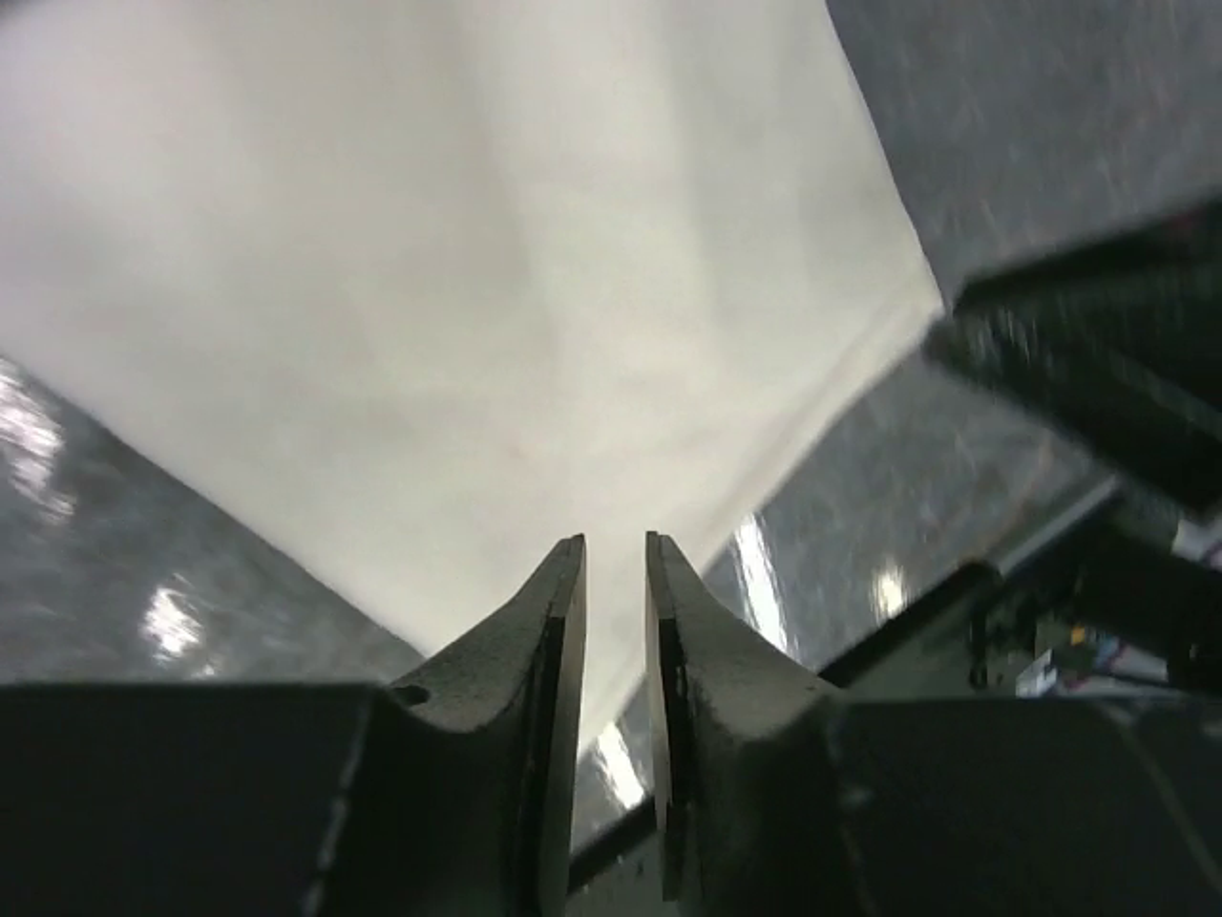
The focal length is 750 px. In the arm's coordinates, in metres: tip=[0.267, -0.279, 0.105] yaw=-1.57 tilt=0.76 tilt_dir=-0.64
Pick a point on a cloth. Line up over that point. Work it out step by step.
Cloth: at (451, 285)
Spot straight below the gripper: (459, 443)
Offset right in the image ≈ 0.000 m
Offset up in the image ≈ 0.048 m
Image right, in the arm's axes = (cos(yaw), sin(yaw)) = (cos(-1.57), sin(-1.57)) = (0.001, -1.000)
Image up, in the arm's axes = (-sin(yaw), cos(yaw)) = (1.000, 0.001)
Move = offset right * image right + offset up * image up = 0.000 * (0.001, -1.000) + 0.048 * (1.000, 0.001) = (0.048, 0.000) m
New position = tip + move = (0.267, -0.279) + (0.048, 0.000) = (0.315, -0.279) m
Distance to move = sqrt(0.048^2 + 0.000^2) = 0.048 m
Lined up to begin with (within 0.02 m)? 0.048 >= 0.02, so no
